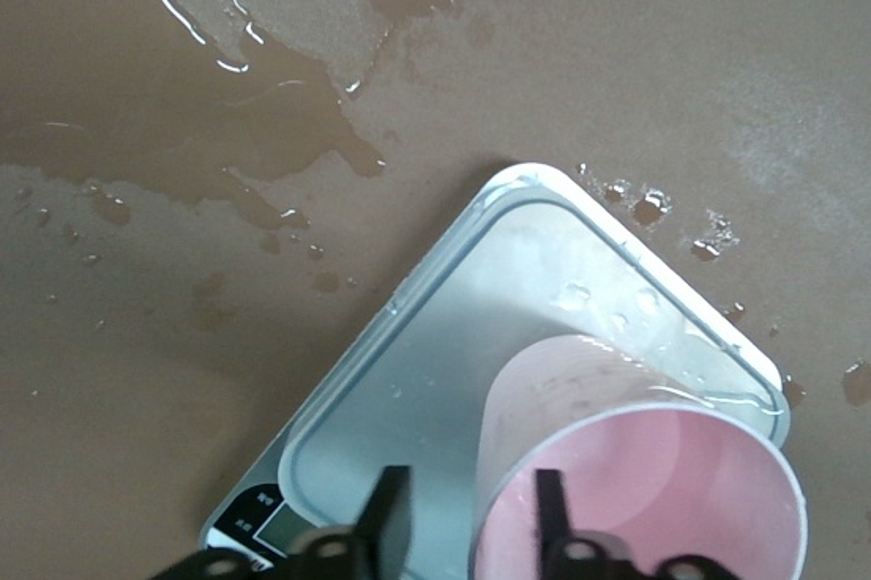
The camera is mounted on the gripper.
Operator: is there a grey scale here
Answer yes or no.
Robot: Yes.
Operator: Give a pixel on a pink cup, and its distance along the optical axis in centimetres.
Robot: [663, 495], 20.4 cm
